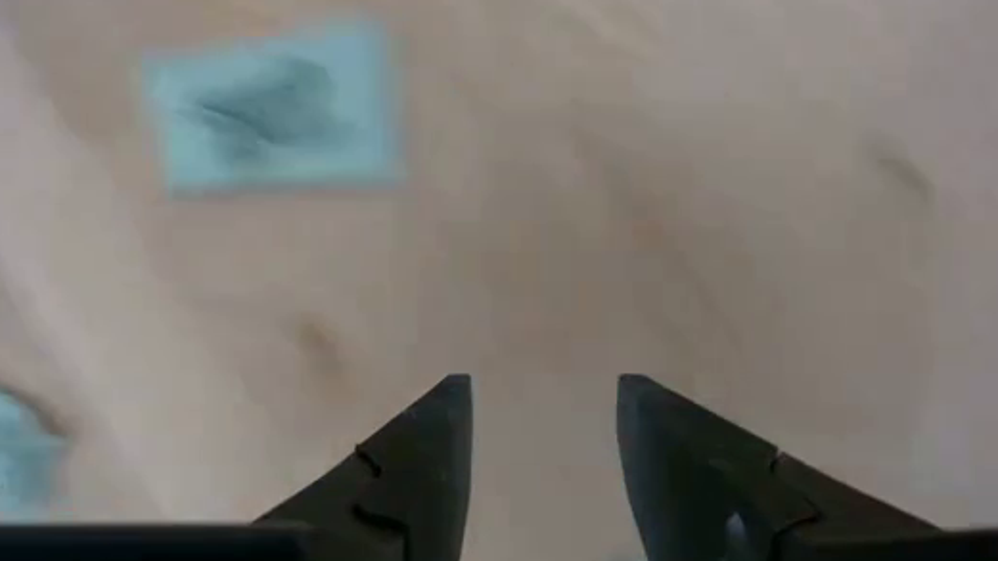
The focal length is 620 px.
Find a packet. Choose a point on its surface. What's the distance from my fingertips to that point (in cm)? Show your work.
Where the fingertips would meet: at (542, 398), depth ≈ 10.9 cm
Packet: at (274, 108), depth ≈ 14.7 cm
Ahead = object depth - fingertip depth = 14.7 - 10.9 = 3.8 cm
Right of the fingertips ≈ -6.0 cm
Down from the fingertips ≈ -6.2 cm
Total distance = √(ahead² + right² + down²) = √(3.8² + (-6.0)² + (-6.2)²) = 9.4 cm
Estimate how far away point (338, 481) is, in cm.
6.7
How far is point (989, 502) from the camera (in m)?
0.121
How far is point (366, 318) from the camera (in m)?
0.149
